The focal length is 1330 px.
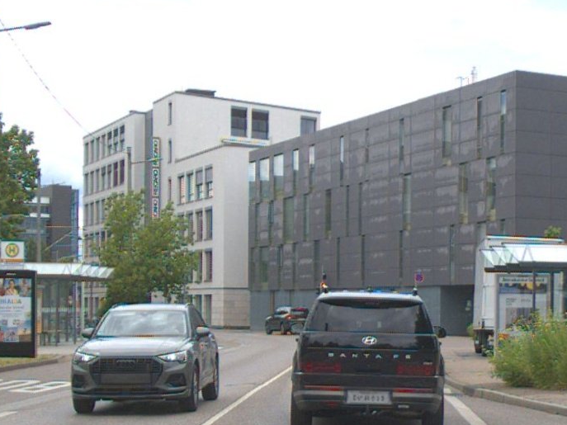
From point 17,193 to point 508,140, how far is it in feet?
83.3

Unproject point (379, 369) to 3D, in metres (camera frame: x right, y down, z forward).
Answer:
(1.09, 1.70, 15.08)

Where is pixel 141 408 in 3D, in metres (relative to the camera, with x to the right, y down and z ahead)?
(-2.21, 2.92, 20.93)

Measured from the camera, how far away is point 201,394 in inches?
809

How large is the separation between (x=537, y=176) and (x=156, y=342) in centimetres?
5089

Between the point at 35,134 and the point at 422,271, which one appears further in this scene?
the point at 35,134

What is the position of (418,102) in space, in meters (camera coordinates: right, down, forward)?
(7.94, -6.14, 78.64)

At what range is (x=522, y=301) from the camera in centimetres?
3151

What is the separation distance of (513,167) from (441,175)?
7.97m

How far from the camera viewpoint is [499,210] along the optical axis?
69559 mm

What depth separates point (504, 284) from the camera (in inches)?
1242

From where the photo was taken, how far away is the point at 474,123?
72266 millimetres

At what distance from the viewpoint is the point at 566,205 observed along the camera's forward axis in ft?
228

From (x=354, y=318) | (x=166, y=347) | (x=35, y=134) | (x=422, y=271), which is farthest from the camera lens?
(x=35, y=134)

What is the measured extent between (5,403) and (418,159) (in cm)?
5765

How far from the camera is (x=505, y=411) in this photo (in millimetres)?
20658

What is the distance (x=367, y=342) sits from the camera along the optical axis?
14890mm

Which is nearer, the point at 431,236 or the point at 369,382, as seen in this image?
the point at 369,382

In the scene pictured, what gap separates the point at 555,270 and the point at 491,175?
39777mm

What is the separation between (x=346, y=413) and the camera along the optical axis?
52.4 ft

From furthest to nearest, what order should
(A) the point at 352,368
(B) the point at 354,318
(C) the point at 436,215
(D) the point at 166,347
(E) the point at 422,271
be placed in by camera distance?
(C) the point at 436,215
(E) the point at 422,271
(D) the point at 166,347
(B) the point at 354,318
(A) the point at 352,368

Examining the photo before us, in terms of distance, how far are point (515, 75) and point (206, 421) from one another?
174ft
